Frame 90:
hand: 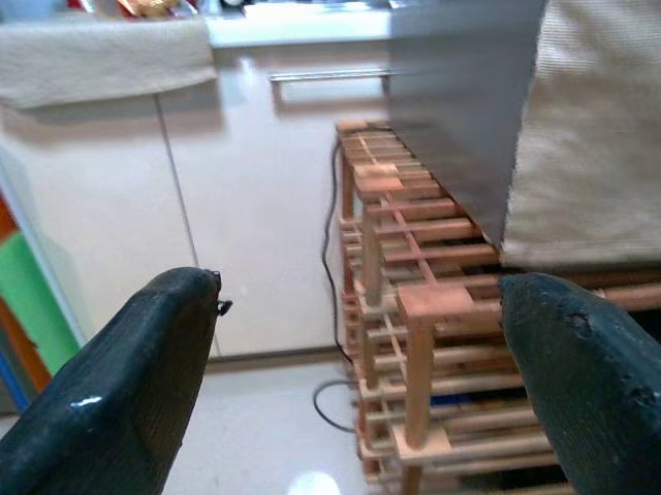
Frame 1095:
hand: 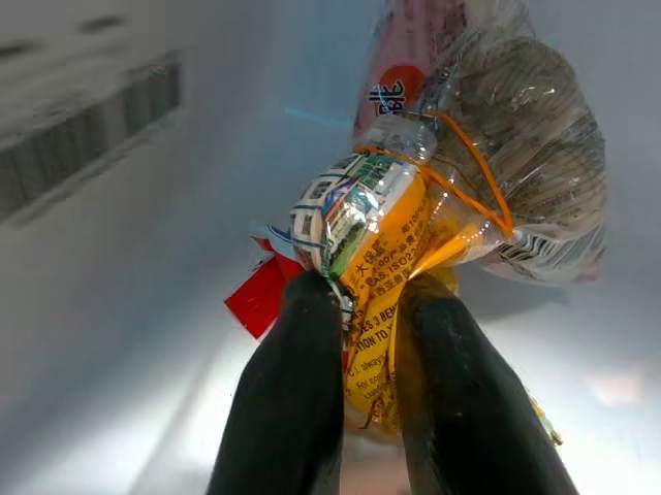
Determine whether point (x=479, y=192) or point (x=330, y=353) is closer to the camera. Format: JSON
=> {"estimate": "point (x=330, y=353)"}
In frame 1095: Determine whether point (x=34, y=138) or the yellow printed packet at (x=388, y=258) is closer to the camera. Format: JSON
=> {"estimate": "yellow printed packet at (x=388, y=258)"}
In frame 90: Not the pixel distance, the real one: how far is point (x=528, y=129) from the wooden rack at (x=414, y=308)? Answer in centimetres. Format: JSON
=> {"estimate_cm": 14.2}
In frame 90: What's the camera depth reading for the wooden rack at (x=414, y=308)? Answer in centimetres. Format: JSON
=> {"estimate_cm": 30.5}
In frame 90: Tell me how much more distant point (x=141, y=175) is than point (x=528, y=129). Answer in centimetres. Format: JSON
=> {"estimate_cm": 45.5}
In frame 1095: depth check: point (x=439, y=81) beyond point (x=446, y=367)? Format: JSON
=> {"estimate": true}
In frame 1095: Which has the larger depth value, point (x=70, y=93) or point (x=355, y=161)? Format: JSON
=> {"estimate": "point (x=70, y=93)"}
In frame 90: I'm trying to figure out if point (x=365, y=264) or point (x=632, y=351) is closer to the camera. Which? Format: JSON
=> {"estimate": "point (x=632, y=351)"}
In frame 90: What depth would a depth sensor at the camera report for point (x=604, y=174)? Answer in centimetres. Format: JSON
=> {"estimate_cm": 26.7}
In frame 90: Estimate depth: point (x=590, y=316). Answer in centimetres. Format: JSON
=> {"estimate_cm": 7.1}
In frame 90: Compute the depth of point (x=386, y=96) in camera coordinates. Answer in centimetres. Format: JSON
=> {"estimate_cm": 69.0}
